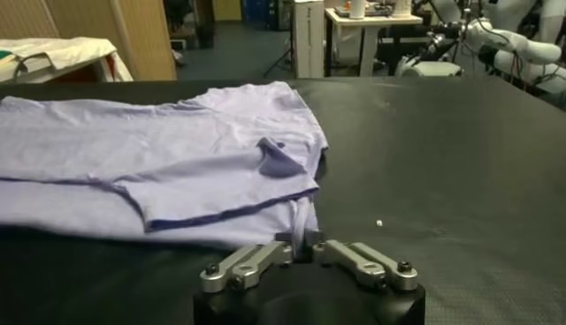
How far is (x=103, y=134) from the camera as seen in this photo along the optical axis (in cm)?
40.5

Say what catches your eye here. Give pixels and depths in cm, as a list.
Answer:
- shirt (133, 150): 36.2 cm

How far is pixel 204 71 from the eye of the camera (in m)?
3.616

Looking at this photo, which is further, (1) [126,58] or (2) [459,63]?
(2) [459,63]

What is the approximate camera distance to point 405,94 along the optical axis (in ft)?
1.647

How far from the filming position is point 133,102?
0.518 meters

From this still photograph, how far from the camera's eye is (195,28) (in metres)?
4.799

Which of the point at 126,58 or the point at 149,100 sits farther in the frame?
the point at 126,58

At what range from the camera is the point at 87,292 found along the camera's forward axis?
20.8 cm

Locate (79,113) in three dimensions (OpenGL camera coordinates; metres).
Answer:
(-0.334, 0.088, -0.468)

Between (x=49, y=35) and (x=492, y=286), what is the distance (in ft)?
8.961

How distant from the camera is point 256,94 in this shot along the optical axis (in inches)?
20.04

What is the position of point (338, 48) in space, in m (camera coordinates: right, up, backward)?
(0.623, 1.394, -3.381)

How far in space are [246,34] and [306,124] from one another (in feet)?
19.067

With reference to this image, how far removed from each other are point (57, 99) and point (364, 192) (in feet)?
1.968

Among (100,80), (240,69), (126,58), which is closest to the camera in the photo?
(100,80)

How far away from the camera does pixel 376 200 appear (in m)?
0.280

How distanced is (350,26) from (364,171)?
109.9cm
